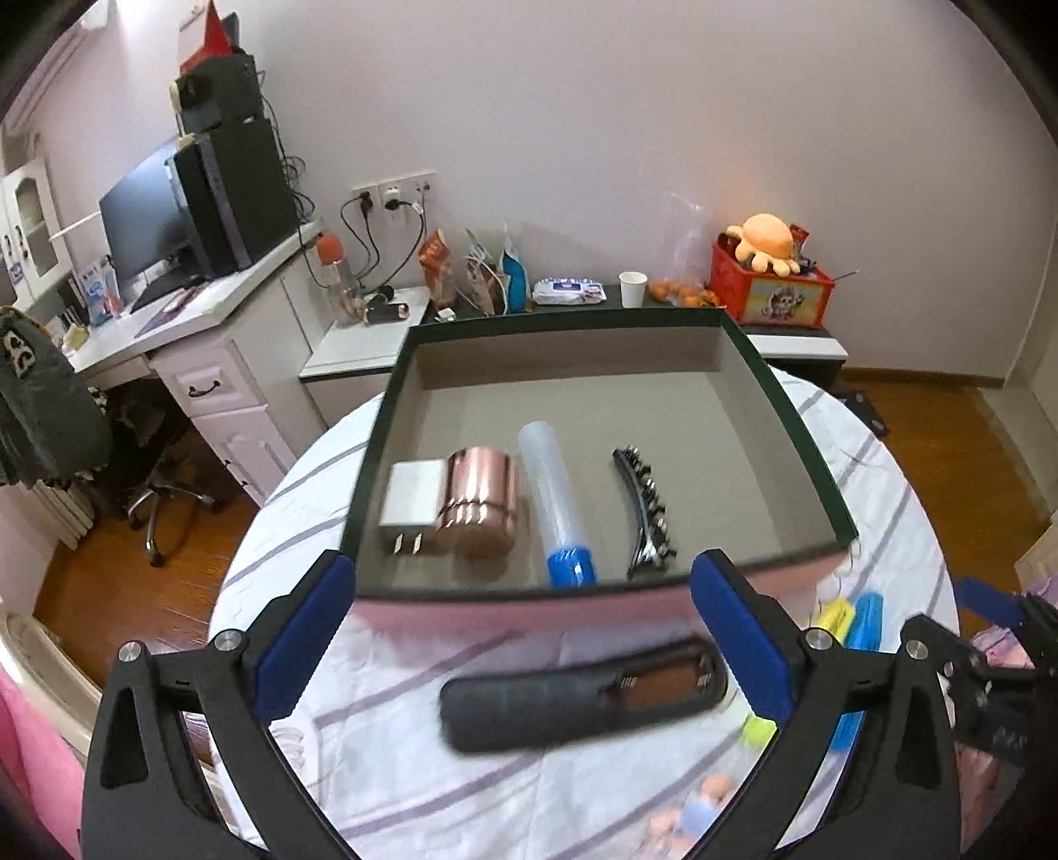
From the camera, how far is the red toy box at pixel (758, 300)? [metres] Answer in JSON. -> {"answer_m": 0.896}
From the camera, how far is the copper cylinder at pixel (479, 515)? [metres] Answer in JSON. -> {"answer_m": 0.213}
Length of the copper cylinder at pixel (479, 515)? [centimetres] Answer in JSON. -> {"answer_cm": 6.6}
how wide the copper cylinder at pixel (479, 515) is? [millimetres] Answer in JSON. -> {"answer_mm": 41}
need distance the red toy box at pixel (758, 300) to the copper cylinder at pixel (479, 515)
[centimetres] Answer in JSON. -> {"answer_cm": 102.4}
